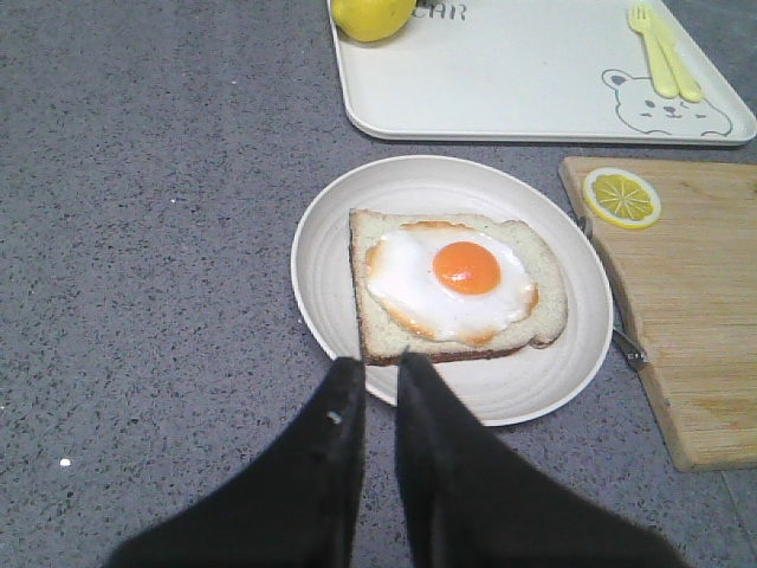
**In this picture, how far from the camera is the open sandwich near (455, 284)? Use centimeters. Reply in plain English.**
Along the camera's viewing axis, the open sandwich near (455, 284) is 34.5 cm out.

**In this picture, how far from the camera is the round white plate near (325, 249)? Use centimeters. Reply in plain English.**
Along the camera's viewing axis, the round white plate near (325, 249) is 36.9 cm out.

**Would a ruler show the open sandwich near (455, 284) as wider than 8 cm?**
yes

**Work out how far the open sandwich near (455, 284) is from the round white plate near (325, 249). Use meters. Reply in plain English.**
Going straight from the open sandwich near (455, 284) to the round white plate near (325, 249) covers 0.086 m.

